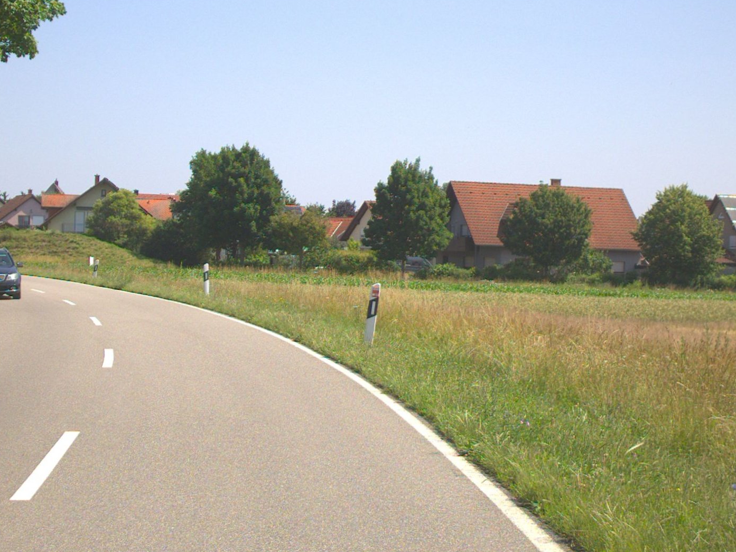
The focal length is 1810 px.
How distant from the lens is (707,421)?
47.1 ft

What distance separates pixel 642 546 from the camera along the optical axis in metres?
8.25

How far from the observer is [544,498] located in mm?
10604

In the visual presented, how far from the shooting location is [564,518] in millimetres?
9952

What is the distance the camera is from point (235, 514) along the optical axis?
1023 centimetres

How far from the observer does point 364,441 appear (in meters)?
14.2

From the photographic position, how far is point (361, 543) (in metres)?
9.44

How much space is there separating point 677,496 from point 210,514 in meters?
2.62

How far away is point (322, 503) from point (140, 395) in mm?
7814

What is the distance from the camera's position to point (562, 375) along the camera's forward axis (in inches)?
771

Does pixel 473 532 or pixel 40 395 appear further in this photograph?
pixel 40 395

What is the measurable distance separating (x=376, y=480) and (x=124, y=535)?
2661mm

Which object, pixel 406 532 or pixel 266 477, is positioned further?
pixel 266 477

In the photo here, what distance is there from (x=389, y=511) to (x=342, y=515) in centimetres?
33

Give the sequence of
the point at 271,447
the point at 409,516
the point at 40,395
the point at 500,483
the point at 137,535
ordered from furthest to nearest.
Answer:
1. the point at 40,395
2. the point at 271,447
3. the point at 500,483
4. the point at 409,516
5. the point at 137,535

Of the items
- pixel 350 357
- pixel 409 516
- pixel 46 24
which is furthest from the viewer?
pixel 46 24

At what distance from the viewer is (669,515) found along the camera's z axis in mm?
9001

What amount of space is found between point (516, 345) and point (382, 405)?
13.8ft

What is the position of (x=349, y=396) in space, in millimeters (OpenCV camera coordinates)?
(-186, 1218, 18315)

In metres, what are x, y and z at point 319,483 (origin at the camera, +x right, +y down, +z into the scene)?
(-0.31, 1.32, 11.61)

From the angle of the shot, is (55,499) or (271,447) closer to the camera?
(55,499)

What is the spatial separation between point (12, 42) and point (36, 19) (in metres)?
0.74

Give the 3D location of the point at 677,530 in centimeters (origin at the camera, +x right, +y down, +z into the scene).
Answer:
(142, 116, 838)
